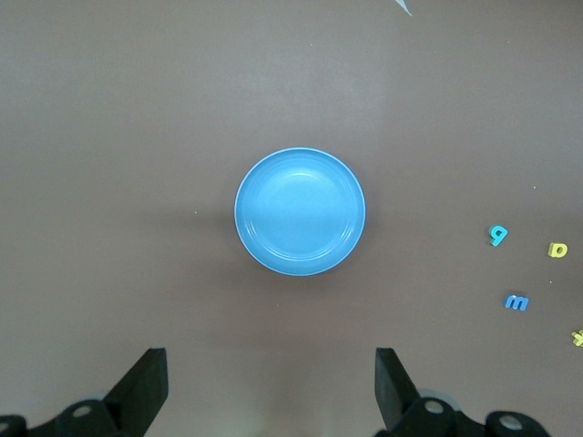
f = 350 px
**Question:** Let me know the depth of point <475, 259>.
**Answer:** Approx. 58 centimeters

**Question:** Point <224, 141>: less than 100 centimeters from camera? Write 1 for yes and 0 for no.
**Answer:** 1

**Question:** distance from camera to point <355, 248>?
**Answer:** Approx. 57 centimeters

